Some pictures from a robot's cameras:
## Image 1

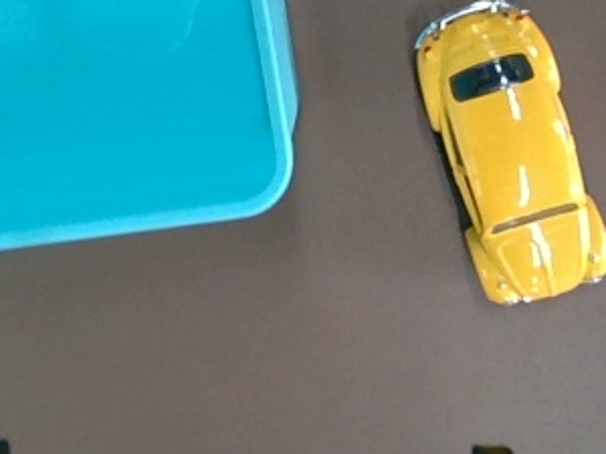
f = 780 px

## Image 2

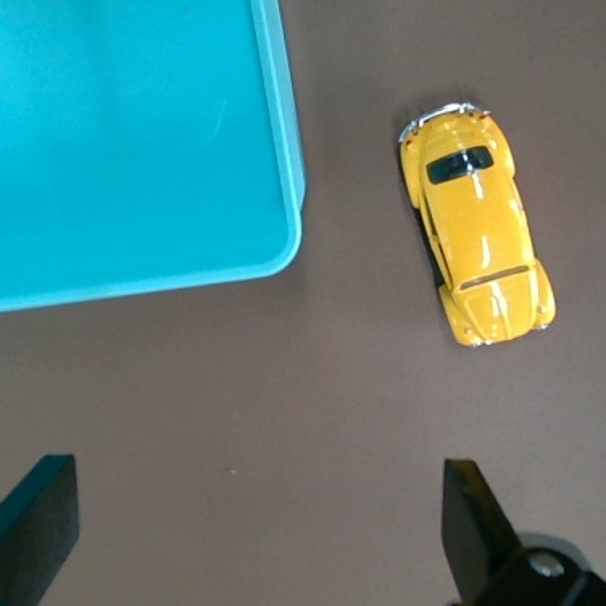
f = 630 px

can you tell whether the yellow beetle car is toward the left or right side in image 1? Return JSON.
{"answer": "right"}
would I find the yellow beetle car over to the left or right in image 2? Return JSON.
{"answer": "right"}
